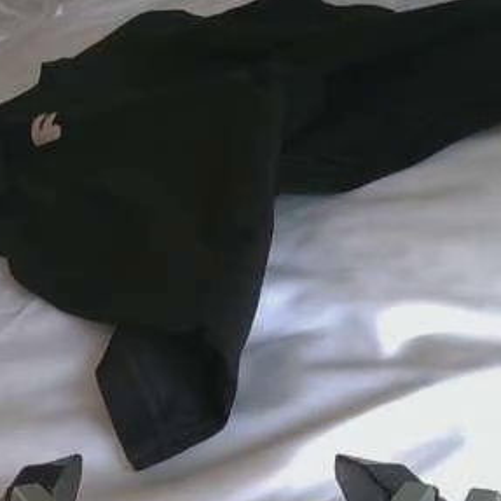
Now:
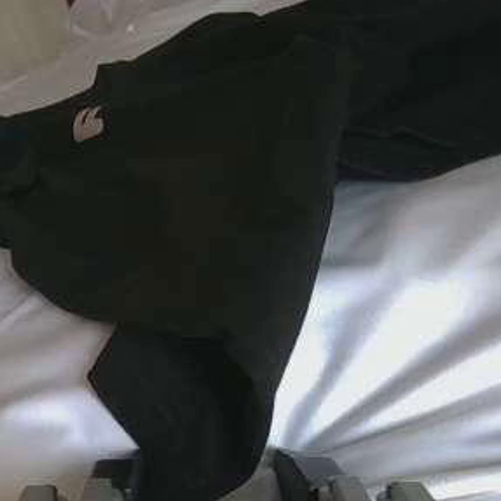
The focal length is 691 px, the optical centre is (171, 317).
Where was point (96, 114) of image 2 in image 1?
[53, 120]
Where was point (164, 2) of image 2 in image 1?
out of view
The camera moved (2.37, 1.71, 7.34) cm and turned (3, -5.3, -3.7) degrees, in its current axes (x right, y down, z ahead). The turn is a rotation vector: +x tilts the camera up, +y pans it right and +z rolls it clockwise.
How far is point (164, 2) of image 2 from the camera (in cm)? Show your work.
Match in image 1: out of view, so can't triangulate
Depth ≈ 142.1 cm
